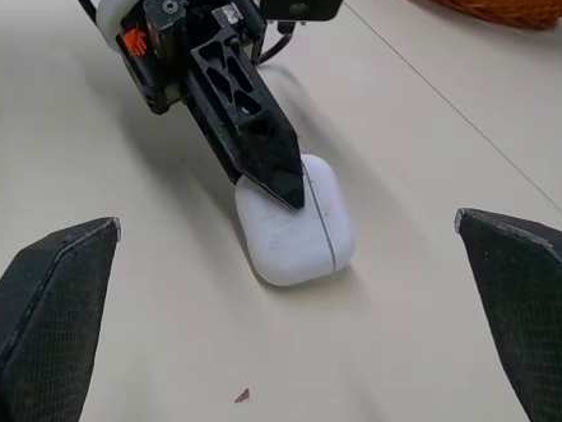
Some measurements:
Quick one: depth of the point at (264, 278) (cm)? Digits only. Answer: 22
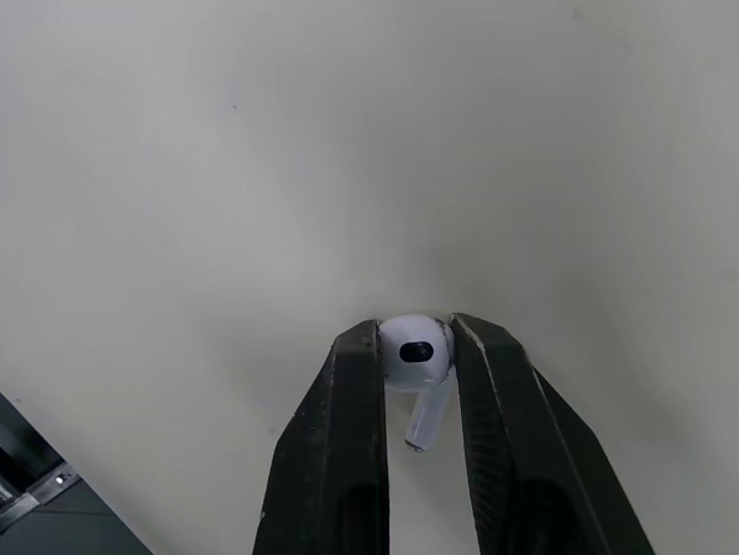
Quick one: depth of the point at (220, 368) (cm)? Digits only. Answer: 11
